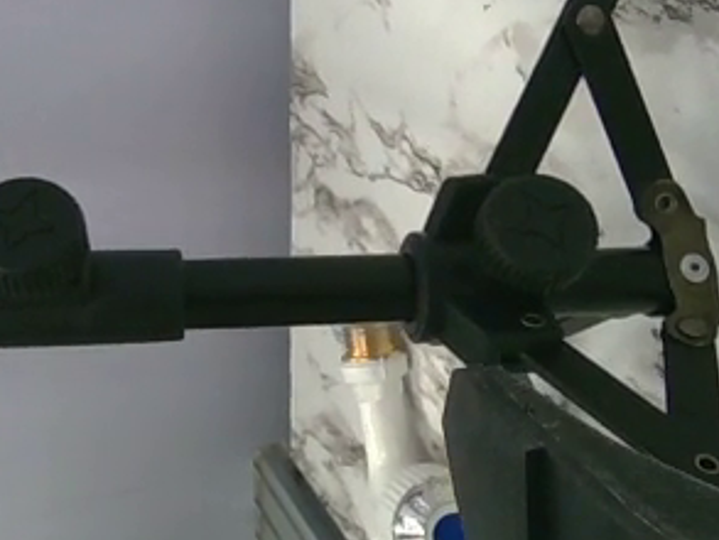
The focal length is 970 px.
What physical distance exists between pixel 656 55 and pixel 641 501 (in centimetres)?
17.7

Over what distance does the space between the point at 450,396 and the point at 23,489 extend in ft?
1.468

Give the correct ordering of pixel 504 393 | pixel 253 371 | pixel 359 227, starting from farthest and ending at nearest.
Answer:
pixel 253 371
pixel 359 227
pixel 504 393

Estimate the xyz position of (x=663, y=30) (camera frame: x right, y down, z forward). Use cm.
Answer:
(7.3, -5.8, 24.2)

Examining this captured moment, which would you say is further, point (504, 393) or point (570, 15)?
point (570, 15)

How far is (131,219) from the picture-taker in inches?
19.54

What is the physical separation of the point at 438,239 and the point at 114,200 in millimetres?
328

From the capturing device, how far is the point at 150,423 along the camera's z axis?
0.559 m

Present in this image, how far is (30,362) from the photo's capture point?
19.90 inches

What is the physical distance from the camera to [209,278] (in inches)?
7.31

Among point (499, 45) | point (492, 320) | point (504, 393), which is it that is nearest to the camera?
point (504, 393)

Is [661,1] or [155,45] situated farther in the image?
[155,45]

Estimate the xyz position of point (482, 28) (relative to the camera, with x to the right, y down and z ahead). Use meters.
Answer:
(0.038, -0.076, 0.310)

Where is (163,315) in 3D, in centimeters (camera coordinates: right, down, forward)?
(-3.7, 0.9, 18.0)

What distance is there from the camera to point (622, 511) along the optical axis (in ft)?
0.294

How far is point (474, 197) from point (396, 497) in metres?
0.197

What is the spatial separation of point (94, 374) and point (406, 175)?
244 mm

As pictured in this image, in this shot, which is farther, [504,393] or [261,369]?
[261,369]

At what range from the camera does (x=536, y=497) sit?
4.30 inches

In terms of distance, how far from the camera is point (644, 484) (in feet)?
0.317

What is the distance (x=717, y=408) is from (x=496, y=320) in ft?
0.137

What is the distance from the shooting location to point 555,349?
0.608 ft

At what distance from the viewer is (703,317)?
0.612 ft
